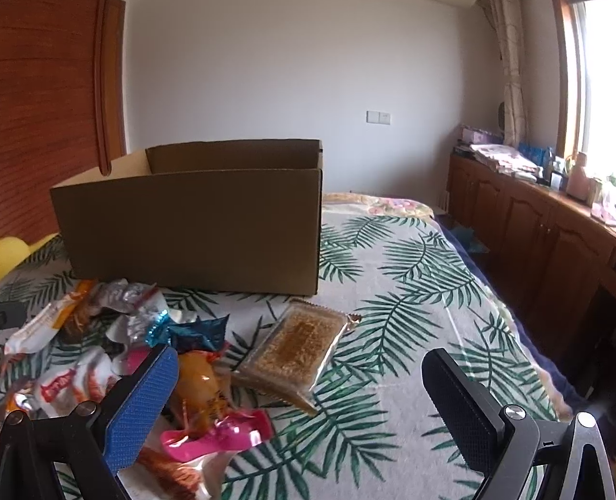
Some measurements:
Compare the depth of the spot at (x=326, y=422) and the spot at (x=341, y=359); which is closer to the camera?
The spot at (x=326, y=422), I think.
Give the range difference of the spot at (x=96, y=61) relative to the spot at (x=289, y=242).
The spot at (x=96, y=61) is farther by 58.2 cm.
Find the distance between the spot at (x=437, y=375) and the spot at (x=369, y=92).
It comes to 208.1 cm.
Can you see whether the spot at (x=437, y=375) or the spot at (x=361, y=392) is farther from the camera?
The spot at (x=361, y=392) is further.
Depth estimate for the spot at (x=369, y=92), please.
Around 179.7 cm.
